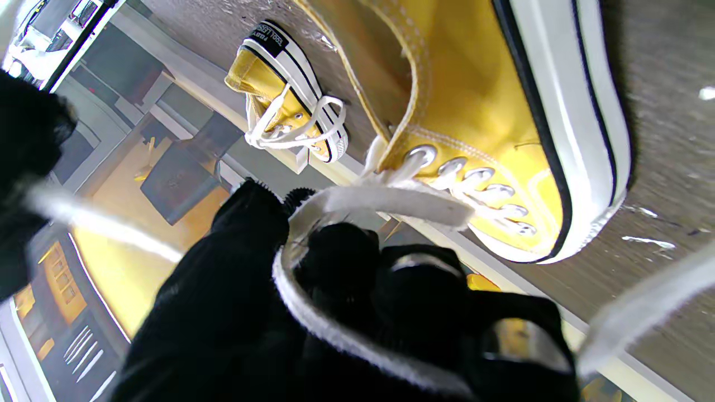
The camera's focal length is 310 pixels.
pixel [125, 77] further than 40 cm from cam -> Yes
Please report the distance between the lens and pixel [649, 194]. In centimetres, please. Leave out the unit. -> 13.5
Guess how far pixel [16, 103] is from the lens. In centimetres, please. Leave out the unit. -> 10.3
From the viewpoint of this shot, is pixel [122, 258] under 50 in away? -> Yes
